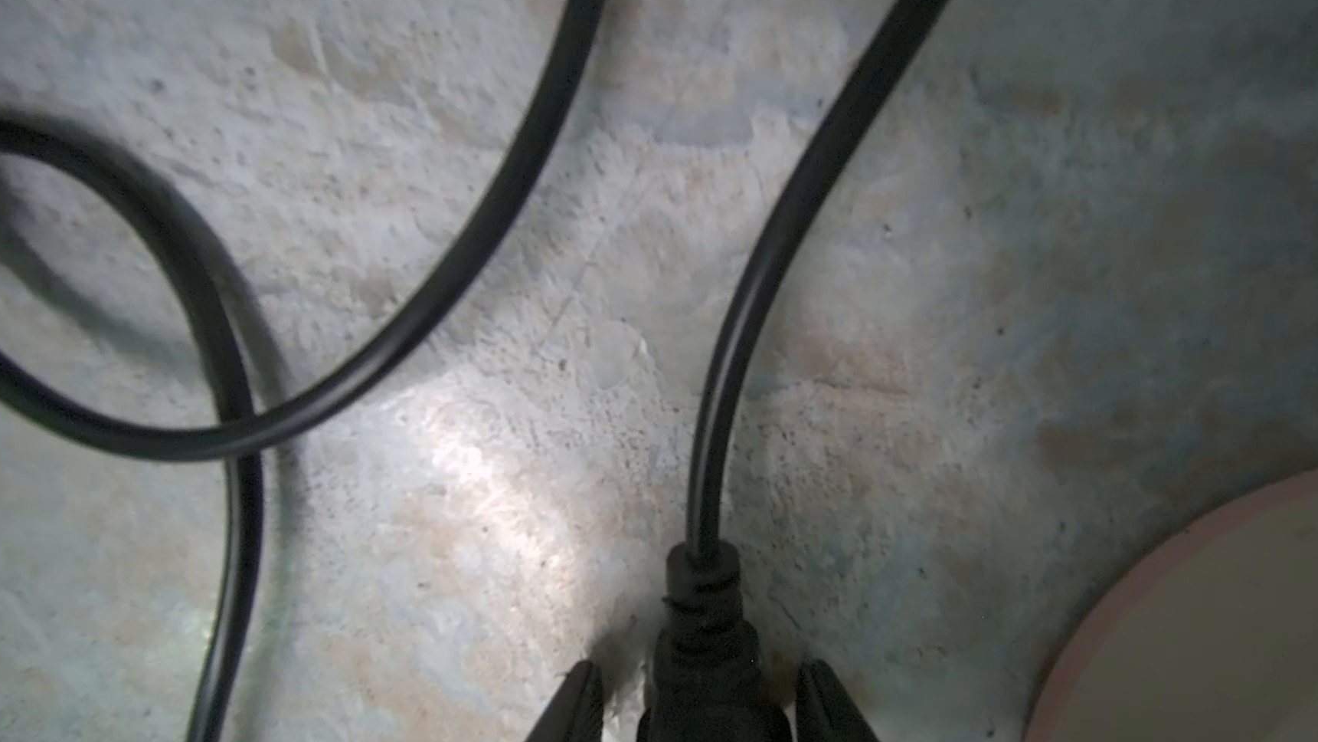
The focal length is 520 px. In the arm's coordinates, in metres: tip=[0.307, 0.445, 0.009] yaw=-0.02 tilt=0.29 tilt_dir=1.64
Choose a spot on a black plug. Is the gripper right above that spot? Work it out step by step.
Black plug: at (708, 733)
Spot straight below the gripper: (690, 696)
Offset right in the image ~ 0.003 m
Offset up in the image ~ 0.005 m, after correcting for the viewing angle (in raw pixels, the point is below the landing spot)
Image right, in the arm's axes = (cos(yaw), sin(yaw)) = (cos(-0.02), sin(-0.02)) = (1.000, -0.020)
Image up, in the arm's axes = (-sin(yaw), cos(yaw)) = (0.020, 1.000)
Move = offset right * image right + offset up * image up = 0.003 * (1.000, -0.020) + 0.005 * (0.020, 1.000) = (0.003, 0.005) m
Target = tip + move = (0.307, 0.445) + (0.003, 0.005) = (0.310, 0.450) m
Distance to move = sqrt(0.003**2 + 0.005**2) = 0.006 m
Lined up (within 0.02 m)? 0.006 < 0.02, so yes
